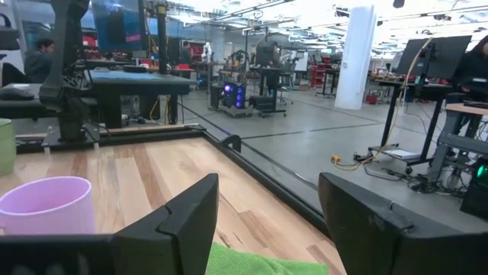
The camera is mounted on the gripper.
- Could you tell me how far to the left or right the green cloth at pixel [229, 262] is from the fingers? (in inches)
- 1.0 inches left
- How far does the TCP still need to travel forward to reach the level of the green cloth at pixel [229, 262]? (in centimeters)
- roughly 9.7 centimeters
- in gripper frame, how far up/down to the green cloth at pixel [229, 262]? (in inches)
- 6.0 inches down
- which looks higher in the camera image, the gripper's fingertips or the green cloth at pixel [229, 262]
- the gripper's fingertips
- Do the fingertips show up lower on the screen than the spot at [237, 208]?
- no
